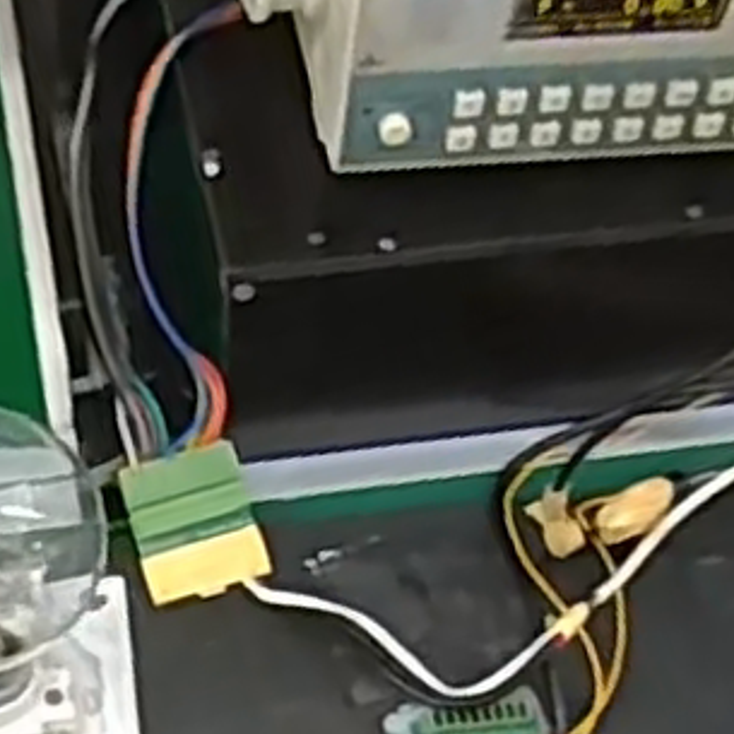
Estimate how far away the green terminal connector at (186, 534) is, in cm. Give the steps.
Edges: (172, 453), (217, 596)
Actual span ≈ 5.0 cm
Span in the image = √((217 − 172)² + (596 − 453)²) = 150 px
Focal length ≈ 1510 px
Distance = focal length × actual span / span in the image = 1510 × 5.0 / 150 = 50.3 cm
